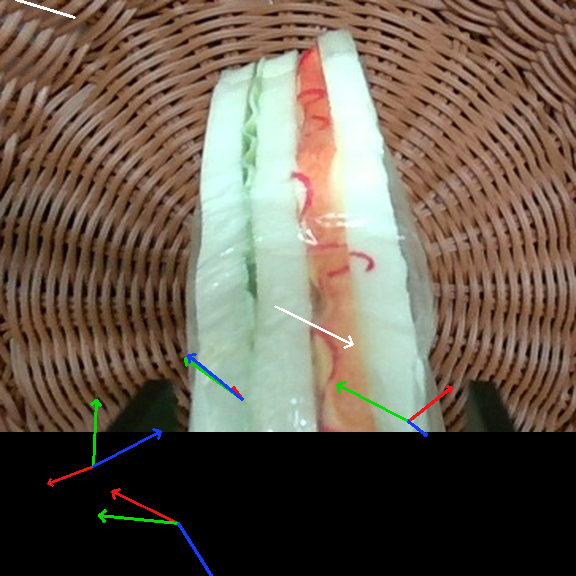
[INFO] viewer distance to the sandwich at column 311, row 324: 13 cm.
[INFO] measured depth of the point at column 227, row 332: 13 cm.
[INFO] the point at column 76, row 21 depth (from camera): 21 cm.
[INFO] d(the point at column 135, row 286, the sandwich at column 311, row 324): 11 cm.
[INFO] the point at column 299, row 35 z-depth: 21 cm.
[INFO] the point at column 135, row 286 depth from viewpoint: 23 cm.
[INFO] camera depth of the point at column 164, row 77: 22 cm.
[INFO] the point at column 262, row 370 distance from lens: 13 cm.
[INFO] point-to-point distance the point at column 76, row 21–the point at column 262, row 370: 14 cm.
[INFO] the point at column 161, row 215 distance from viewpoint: 22 cm.
